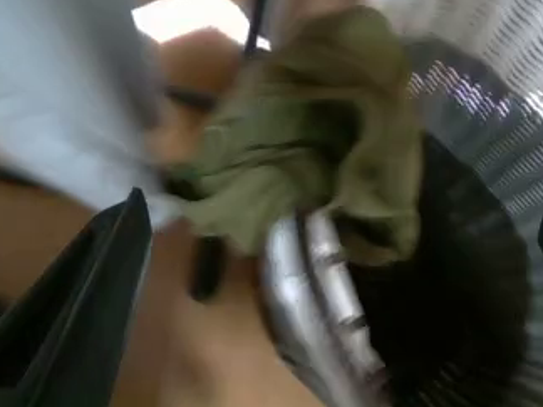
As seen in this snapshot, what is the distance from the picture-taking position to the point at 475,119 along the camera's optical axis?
2.096ft

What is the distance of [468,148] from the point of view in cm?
66.4

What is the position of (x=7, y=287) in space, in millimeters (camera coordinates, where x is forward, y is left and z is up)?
(694, 328, -105)

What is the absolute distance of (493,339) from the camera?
0.689m

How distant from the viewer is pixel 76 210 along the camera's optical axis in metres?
0.730

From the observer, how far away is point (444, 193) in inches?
27.78

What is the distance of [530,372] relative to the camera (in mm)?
620

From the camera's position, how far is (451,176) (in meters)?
0.693

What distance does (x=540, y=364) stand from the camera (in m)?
0.613

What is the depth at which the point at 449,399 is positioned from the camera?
26.88 inches
